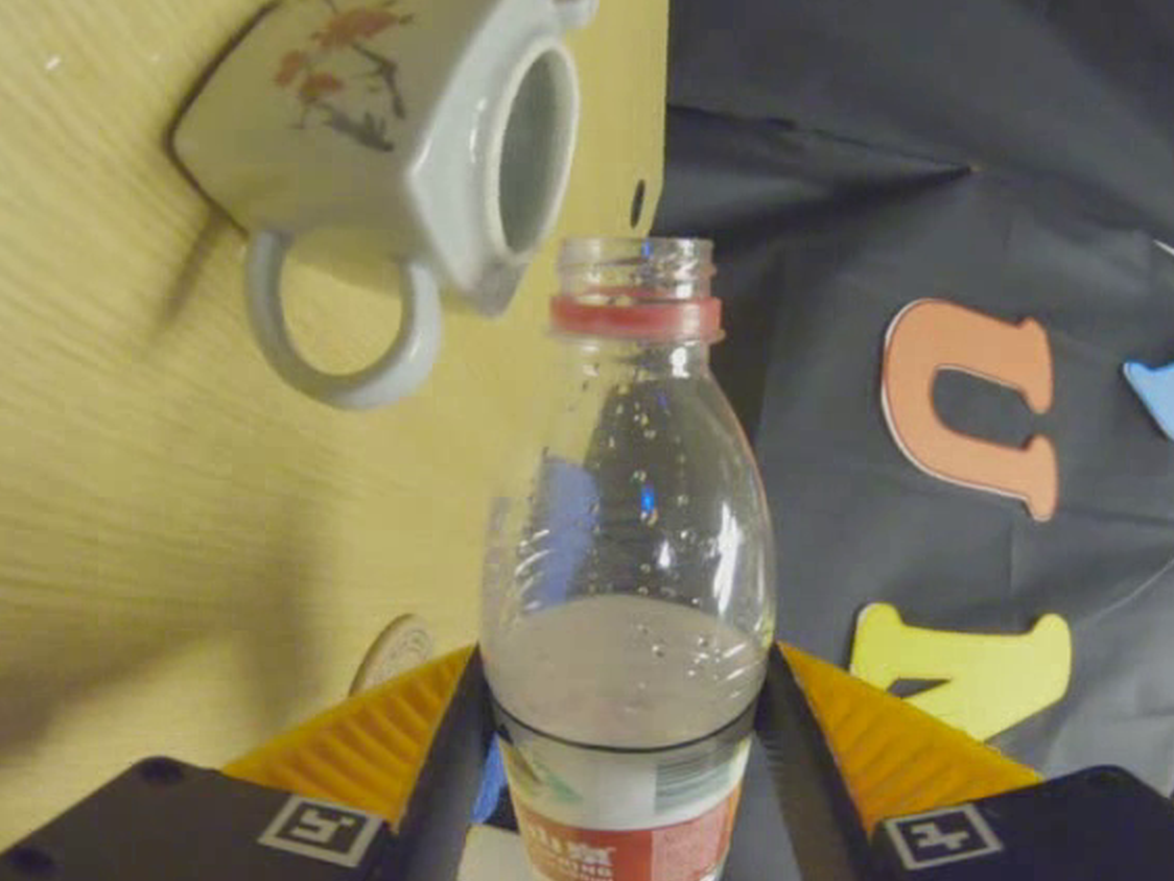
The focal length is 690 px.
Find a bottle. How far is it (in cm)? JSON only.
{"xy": [627, 541], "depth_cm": 11.0}
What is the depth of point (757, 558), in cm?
11.5
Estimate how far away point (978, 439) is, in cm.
78.0
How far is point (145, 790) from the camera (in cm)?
6.1
